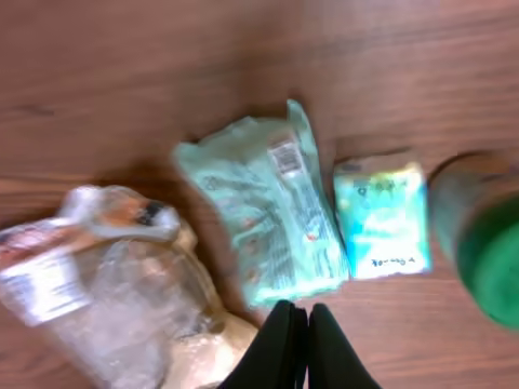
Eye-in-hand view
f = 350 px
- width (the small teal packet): 5.3 cm
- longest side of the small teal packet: 7.7 cm
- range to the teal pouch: 21.3 cm
